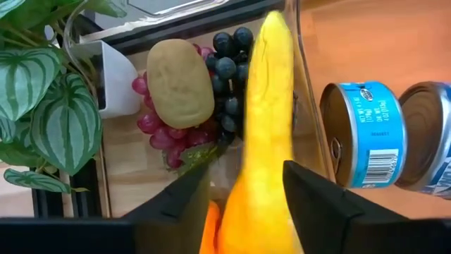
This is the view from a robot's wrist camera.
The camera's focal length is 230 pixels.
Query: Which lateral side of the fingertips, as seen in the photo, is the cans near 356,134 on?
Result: Right
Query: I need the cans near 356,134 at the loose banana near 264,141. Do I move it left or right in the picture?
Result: Left
